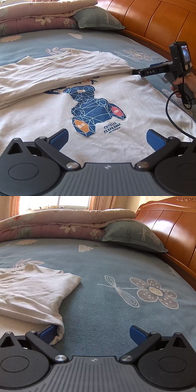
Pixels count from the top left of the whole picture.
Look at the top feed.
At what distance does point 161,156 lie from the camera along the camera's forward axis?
64 millimetres

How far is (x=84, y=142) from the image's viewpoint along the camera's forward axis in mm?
164

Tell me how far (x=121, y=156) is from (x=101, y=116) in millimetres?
79

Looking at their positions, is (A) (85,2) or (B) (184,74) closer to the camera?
(B) (184,74)

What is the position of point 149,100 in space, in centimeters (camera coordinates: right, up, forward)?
(13.0, -0.5, 28.4)

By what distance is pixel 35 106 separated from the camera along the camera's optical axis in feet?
0.640

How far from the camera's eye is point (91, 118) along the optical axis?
20.0 cm

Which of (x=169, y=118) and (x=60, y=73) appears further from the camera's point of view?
(x=60, y=73)

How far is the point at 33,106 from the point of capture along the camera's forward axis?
195mm

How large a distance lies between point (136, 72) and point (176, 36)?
64.8 centimetres

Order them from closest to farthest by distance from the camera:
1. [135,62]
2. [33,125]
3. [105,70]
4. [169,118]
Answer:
[33,125], [169,118], [105,70], [135,62]

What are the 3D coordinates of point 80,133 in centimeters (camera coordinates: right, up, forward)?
(-2.6, -5.2, 17.4)

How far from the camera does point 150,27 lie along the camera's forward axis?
777mm

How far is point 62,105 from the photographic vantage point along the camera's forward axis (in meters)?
0.208

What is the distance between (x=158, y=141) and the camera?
0.105 metres

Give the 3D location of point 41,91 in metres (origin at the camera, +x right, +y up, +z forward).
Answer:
(-0.113, 0.013, 0.223)

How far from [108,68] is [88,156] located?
0.821ft

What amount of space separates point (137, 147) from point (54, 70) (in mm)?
261

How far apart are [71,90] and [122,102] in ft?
0.364

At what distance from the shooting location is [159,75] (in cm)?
43.6

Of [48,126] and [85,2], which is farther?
[85,2]

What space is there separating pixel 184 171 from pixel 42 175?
0.076 m

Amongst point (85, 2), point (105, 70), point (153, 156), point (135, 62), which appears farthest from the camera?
point (85, 2)
